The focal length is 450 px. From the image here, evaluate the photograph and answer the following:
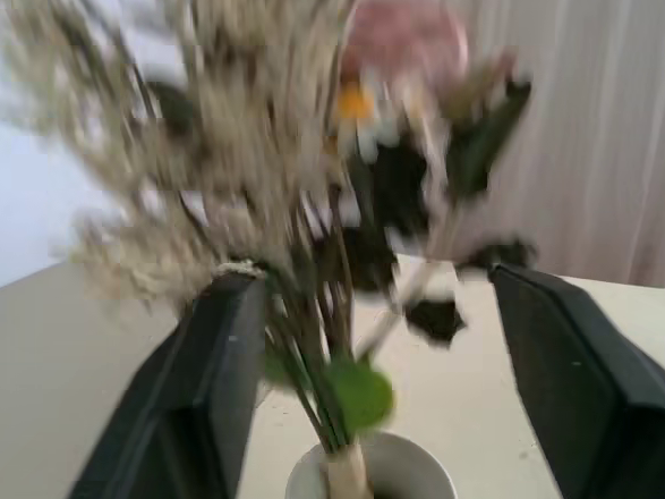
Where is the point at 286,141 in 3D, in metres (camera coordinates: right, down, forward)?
(-0.011, -0.026, 0.108)

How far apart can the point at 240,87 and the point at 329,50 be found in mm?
22

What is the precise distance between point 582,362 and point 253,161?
82 millimetres

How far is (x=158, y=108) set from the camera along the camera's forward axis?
0.112 metres

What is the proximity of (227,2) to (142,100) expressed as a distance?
34mm

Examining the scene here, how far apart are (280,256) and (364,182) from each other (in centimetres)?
3.0

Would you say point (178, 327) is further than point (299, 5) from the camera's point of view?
No

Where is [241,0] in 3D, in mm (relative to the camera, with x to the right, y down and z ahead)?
(-20, -55, 98)

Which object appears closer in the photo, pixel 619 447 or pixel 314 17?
pixel 619 447

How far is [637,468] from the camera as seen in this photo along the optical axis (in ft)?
0.209

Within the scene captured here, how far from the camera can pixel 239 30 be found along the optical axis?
0.100 m

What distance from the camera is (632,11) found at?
1.038m

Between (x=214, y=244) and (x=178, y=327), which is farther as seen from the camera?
(x=214, y=244)

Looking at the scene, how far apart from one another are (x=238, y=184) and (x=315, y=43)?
3.8cm

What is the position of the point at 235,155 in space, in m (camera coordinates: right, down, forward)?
(-0.024, -0.023, 0.110)

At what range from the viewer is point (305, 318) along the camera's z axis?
0.433ft

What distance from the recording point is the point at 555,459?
76mm

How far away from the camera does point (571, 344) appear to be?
0.229 ft

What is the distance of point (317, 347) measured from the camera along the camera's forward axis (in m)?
0.135

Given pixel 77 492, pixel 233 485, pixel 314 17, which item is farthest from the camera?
pixel 314 17

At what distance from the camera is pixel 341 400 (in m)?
0.136

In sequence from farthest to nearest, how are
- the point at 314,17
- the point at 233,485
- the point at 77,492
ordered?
the point at 314,17 > the point at 233,485 > the point at 77,492

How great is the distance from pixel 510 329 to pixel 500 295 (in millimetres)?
12
